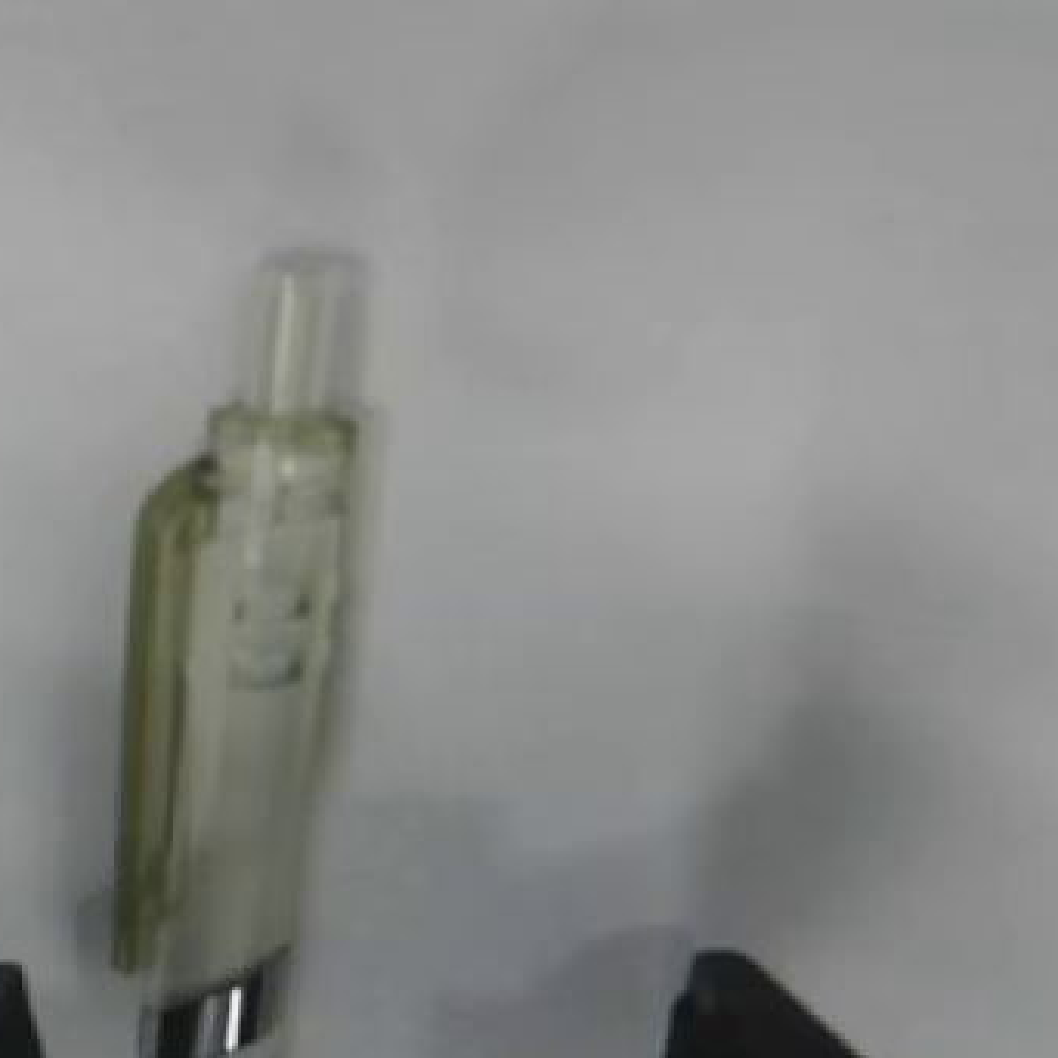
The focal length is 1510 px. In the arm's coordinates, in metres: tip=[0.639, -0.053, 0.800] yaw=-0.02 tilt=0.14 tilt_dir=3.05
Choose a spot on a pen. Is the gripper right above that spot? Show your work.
Pen: at (230, 932)
Going straight down, the gripper lands at: (352, 947)
Gap right in the image ~ -0.008 m
Gap up in the image ~ 0.006 m
Image right, in the arm's axes = (cos(yaw), sin(yaw)) = (cos(-0.02), sin(-0.02)) = (1.000, -0.020)
Image up, in the arm's axes = (-sin(yaw), cos(yaw)) = (0.020, 1.000)
Move = gap right * image right + gap up * image up = -0.008 * (1.000, -0.020) + 0.006 * (0.020, 1.000) = (-0.008, 0.006) m
New position = tip + move = (0.639, -0.053) + (-0.008, 0.006) = (0.631, -0.047) m
Length of the move = sqrt((-0.008)**2 + 0.006**2) = 0.010 m
Lined up (within 0.02 m)? 0.010 < 0.02, so yes
